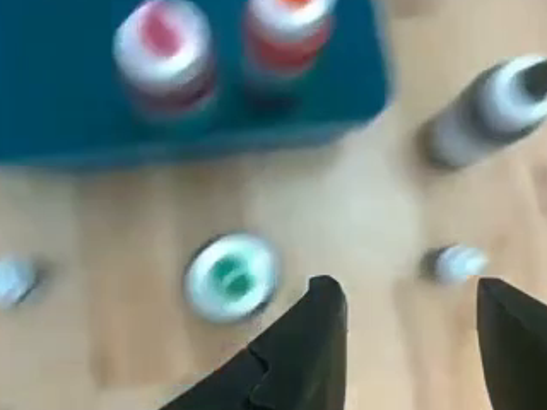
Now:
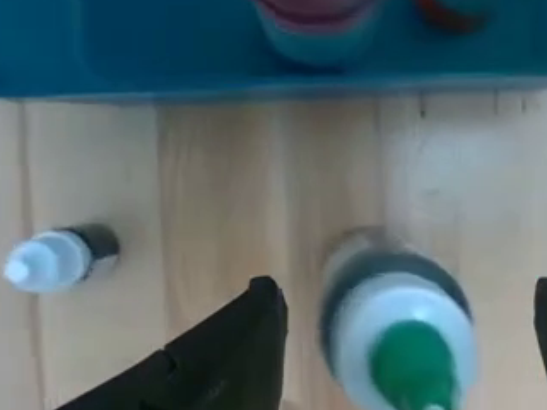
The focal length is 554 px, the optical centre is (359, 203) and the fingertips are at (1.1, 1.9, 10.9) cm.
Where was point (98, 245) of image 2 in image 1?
[34, 274]
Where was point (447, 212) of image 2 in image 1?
[283, 227]
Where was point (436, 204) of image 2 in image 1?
[275, 222]
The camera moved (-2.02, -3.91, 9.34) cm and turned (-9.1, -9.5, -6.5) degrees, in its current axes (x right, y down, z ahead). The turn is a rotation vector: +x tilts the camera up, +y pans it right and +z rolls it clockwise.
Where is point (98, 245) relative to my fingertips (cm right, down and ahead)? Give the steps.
Same point in image 1: (34, 274)
Lens distortion: small
With the camera's turn undone = (34, 274) rotated by (9.1, 9.5, 6.5) degrees = (148, 154)
Parallax in y = 154 - 245 = -91 px
Pixels from centre = 154 - 203 = -49 px
Depth = (focal length · move down - pixels from centre · move ahead) / parallax = (554 · (-3.91) - (-49) · 9.34) / (-91) = (-2166.14 - (-457.66)) / (-91) = -1708.48 / (-91) = 18.8 cm
Right of the camera = (x - centre x) · depth / focal length = (98 - 359) · 18.8 / 554 = -8.9 cm
Down from the camera = (y - centre y) · depth / focal length = (245 - 203) · 18.8 / 554 = 1.4 cm
Offset = (right, down, depth) - fingertips = (-8.9, 1.4, 18.8) - (1.1, 1.9, 10.9) = (-10.0, -0.5, 7.9) cm
Would closing now pinch that exact spot? no
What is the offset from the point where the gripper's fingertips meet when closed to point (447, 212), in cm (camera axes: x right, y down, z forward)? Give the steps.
Same point in image 1: (283, 227)
Lens distortion: small
With the camera's turn undone = (283, 227) rotated by (9.1, 9.5, 6.5) degrees = (378, 135)
Parallax in y = 135 - 212 = -77 px
Pixels from centre = 135 - 203 = -68 px
Depth = (focal length · move down - pixels from centre · move ahead) / parallax = (554 · (-3.91) - (-68) · 9.34) / (-77) = (-2166.14 - (-635.12)) / (-77) = -1531.02 / (-77) = 19.9 cm
Right of the camera = (x - centre x) · depth / focal length = (447 - 359) · 19.9 / 554 = 3.2 cm
Down from the camera = (y - centre y) · depth / focal length = (212 - 203) · 19.9 / 554 = 0.3 cm
Offset = (right, down, depth) - fingertips = (3.2, 0.3, 19.9) - (1.1, 1.9, 10.9) = (2.1, -1.6, 9.0) cm
Would closing now pinch that exact spot? no
